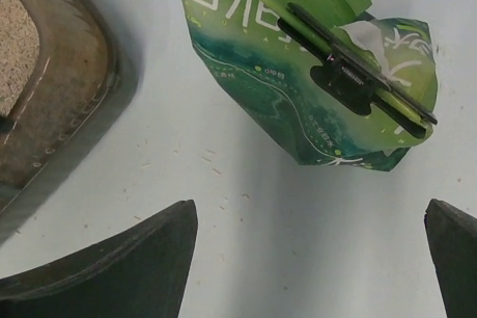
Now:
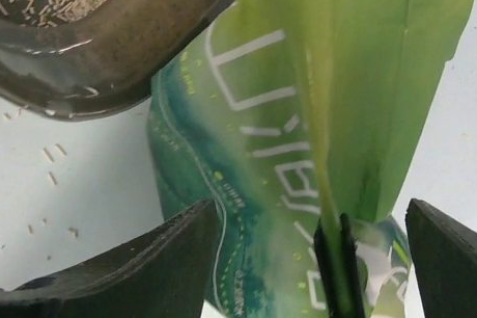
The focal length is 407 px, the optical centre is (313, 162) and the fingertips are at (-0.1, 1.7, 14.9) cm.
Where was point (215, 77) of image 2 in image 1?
[195, 1]
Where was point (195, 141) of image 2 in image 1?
[230, 57]
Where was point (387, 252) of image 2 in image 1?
[391, 31]
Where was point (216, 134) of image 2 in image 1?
[226, 37]
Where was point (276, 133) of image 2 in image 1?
out of view
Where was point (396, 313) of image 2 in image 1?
[413, 56]
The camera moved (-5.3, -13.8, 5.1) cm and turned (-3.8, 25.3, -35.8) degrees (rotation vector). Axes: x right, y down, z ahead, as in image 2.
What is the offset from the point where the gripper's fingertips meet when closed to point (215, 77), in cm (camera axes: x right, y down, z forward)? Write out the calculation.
In image 1: (195, 1)
Lens distortion: small
With the camera's turn undone = (195, 1) rotated by (3.8, -25.3, 35.8) degrees = (133, -175)
Shift in y = -175 - 77 = -252 px
Pixels from centre = -175 - 162 = -337 px
Depth = (focal length · move down - pixels from centre · move ahead) / shift = (407 · (-13.8) - (-337) · 5.1) / (-252) = (-5616.6 - (-1718.7)) / (-252) = -3897.9 / (-252) = 15.5 cm
Right of the camera = (x - centre x) · depth / focal length = (215 - 313) · 15.5 / 407 = -3.7 cm
Down from the camera = (y - centre y) · depth / focal length = (77 - 162) · 15.5 / 407 = -3.2 cm
From the fingertips = (right, down, depth) - fingertips = (-3.7, -3.2, 15.5) - (-0.1, 1.7, 14.9) = (-3.6, -4.9, 0.6) cm
If I closed now, would that point be between the fingertips? no
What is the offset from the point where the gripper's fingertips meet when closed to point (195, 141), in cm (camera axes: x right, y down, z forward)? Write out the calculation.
In image 1: (230, 57)
Lens distortion: small
With the camera's turn undone = (230, 57) rotated by (3.8, -25.3, 35.8) degrees = (130, -87)
Shift in y = -87 - 141 = -228 px
Pixels from centre = -87 - 162 = -249 px
Depth = (focal length · move down - pixels from centre · move ahead) / shift = (407 · (-13.8) - (-249) · 5.1) / (-228) = (-5616.6 - (-1269.9)) / (-228) = -4346.7 / (-228) = 19.1 cm
Right of the camera = (x - centre x) · depth / focal length = (195 - 313) · 19.1 / 407 = -5.5 cm
Down from the camera = (y - centre y) · depth / focal length = (141 - 162) · 19.1 / 407 = -1.0 cm
From the fingertips = (right, down, depth) - fingertips = (-5.5, -1.0, 19.1) - (-0.1, 1.7, 14.9) = (-5.4, -2.7, 4.2) cm
If I closed now, would that point be between the fingertips? no
